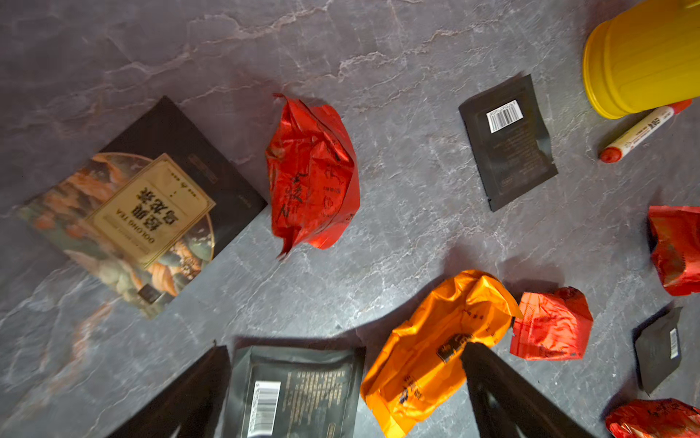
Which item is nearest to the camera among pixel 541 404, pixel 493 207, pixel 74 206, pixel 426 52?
pixel 541 404

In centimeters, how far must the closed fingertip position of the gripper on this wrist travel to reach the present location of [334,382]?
10.2

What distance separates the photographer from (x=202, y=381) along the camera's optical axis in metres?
0.078

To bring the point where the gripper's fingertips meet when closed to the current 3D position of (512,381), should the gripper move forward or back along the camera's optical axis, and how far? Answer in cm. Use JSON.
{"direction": "back", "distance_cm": 2.3}

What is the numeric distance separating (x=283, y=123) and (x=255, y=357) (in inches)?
5.37

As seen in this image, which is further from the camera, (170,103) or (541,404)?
(170,103)

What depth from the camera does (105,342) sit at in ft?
0.451

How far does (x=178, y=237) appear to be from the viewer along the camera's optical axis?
0.144 m

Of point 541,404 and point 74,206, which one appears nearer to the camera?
point 541,404

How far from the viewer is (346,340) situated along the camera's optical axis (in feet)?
0.593

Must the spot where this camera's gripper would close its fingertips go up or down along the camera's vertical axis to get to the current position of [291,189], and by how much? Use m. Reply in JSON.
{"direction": "up", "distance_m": 0.064}

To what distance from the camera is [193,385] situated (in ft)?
0.243

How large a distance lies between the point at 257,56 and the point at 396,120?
0.103 m

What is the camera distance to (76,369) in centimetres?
13.4

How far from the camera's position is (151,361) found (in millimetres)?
144

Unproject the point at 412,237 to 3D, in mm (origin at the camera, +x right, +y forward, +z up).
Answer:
(51, 194, -14)

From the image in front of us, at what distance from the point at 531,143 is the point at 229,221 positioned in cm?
25.2

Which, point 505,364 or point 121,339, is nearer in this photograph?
point 505,364

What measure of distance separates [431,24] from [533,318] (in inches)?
9.41

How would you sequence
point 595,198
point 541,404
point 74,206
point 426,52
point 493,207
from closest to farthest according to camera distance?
point 541,404, point 74,206, point 426,52, point 493,207, point 595,198

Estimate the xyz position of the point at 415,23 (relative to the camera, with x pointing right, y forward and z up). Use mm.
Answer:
(52, 188, 139)

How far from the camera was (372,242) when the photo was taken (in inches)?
7.23

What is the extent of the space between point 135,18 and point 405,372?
0.260m

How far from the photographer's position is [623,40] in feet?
0.710

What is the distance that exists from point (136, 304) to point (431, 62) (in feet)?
0.829

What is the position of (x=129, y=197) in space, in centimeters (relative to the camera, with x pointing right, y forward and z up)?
(-12.0, 13.5, 1.0)

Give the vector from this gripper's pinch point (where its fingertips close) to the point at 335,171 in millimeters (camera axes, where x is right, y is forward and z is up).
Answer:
(-6, 37, 74)
